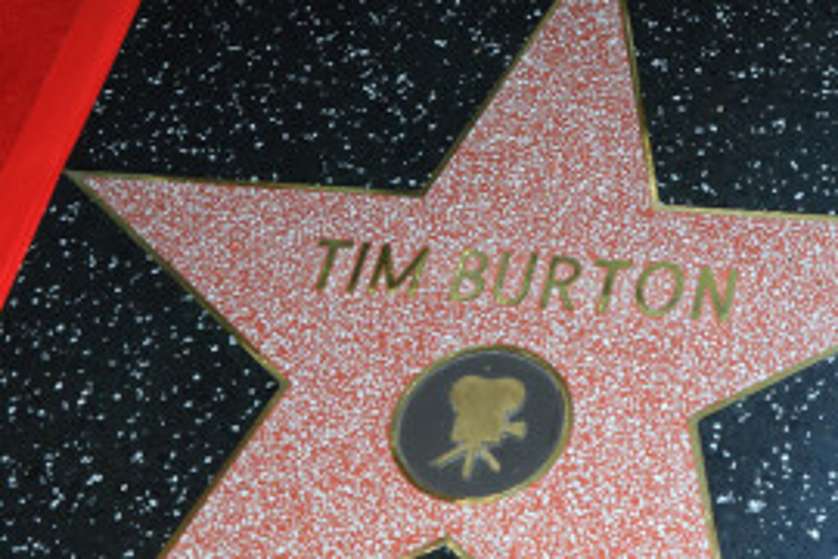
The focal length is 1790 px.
spatial distance the round bronze emblem near (482, 423) to the pink terrazzo star near (591, 327) (m): 0.11
the round bronze emblem breadth (m): 0.14
